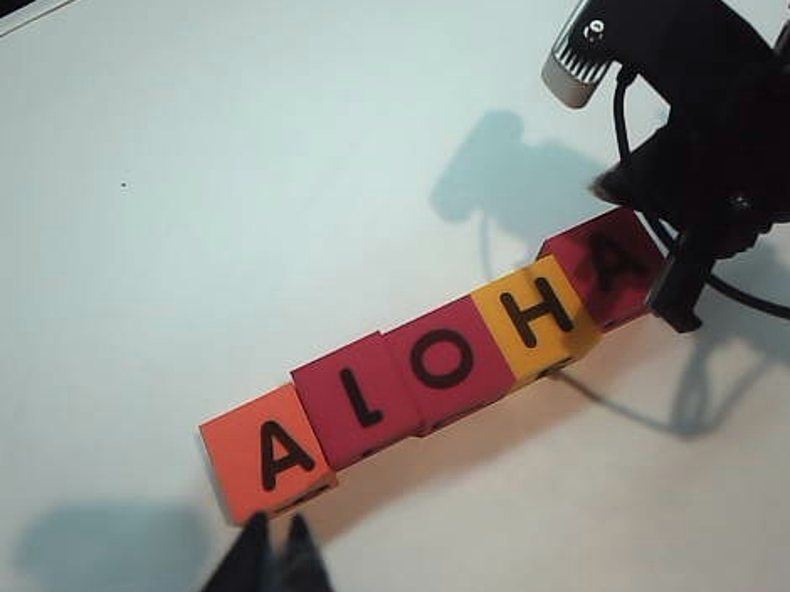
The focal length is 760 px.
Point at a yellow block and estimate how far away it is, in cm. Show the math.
Pixel: (535, 317)
Endpoints: (512, 272), (563, 365)
Size in the image = sqrt((563 - 512)^2 + (365 - 272)^2) = 106 px
Actual size ≈ 5.3 cm
Distance from the camera = focal length * actual size / size in the image = 760 * 5.3 / 106 = 38.0 cm
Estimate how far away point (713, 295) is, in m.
0.438
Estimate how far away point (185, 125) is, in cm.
49.9
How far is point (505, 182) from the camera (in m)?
0.470
